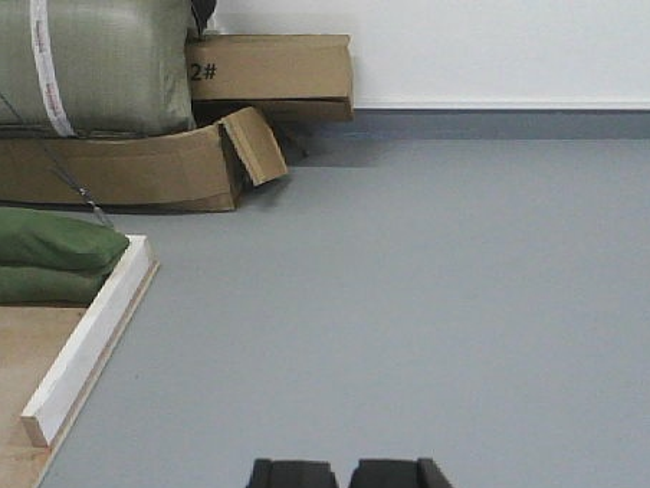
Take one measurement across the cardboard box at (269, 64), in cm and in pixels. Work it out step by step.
Physical size ≈ 26.1 cm
Opposite edges: (269, 35), (269, 117)
Size in pixels = 117 - 35 = 82 px
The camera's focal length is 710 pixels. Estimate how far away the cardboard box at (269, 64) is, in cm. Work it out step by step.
Depth = focal length * physical size / size in pixels = 710 * 26.1 / 82 = 226.0 cm
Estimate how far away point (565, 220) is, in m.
2.047
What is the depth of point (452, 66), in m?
2.394
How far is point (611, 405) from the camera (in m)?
1.442
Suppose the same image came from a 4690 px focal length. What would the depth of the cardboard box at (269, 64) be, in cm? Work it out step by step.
Depth = focal length * physical size / size in pixels = 4690 * 26.1 / 82 = 1492.8 cm
